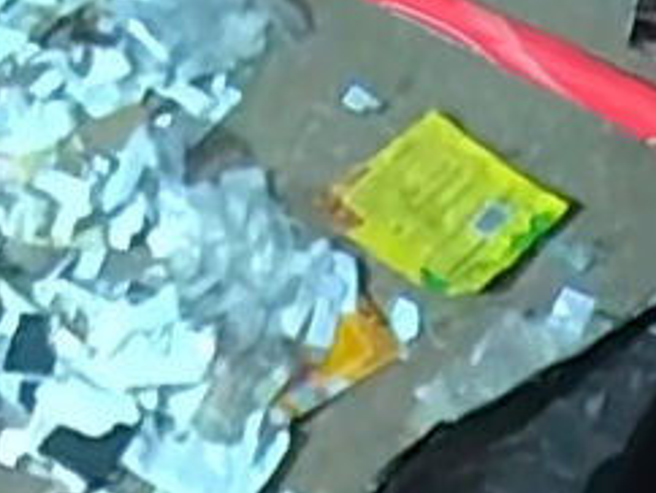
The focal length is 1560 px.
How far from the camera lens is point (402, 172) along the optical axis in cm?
168.8

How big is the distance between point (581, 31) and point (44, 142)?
65.1 cm

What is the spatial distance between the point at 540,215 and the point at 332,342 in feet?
0.869

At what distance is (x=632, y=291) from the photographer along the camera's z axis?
162.0cm

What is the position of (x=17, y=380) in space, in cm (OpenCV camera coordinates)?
(-30.7, 13.2, 155.8)

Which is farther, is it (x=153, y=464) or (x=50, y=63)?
(x=50, y=63)

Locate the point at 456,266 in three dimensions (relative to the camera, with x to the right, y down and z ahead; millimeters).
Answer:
(134, 21, 1622)

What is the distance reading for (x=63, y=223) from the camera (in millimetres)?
1647

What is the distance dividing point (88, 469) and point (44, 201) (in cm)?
30.5

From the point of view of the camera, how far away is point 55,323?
5.179 feet

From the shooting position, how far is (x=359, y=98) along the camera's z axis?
1736 mm

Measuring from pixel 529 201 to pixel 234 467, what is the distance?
16.97 inches

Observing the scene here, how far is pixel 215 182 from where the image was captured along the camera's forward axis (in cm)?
164.9

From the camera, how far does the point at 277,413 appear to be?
5.028 ft

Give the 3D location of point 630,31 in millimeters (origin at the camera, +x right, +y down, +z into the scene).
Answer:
(336, -239, 1710)

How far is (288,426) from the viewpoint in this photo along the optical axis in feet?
5.035

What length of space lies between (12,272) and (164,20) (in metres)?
0.357

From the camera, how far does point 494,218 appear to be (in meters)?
1.662

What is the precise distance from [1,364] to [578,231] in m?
0.613
